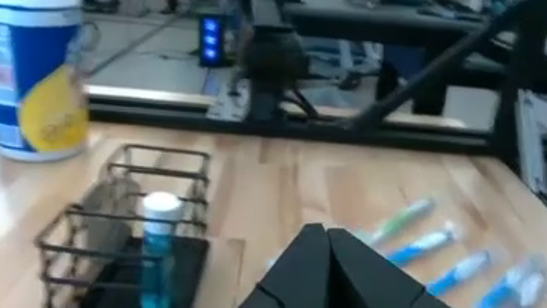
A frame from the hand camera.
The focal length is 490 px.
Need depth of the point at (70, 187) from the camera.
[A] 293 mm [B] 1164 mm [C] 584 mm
[C]
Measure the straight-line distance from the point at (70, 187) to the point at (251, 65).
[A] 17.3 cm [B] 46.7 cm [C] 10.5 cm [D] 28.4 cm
[D]
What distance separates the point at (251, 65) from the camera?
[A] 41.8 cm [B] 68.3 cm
[B]
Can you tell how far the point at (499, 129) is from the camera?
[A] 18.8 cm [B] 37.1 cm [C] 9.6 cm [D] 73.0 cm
[D]
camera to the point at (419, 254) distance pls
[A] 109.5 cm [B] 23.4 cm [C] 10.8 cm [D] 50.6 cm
[D]
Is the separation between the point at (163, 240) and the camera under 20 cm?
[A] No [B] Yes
[A]
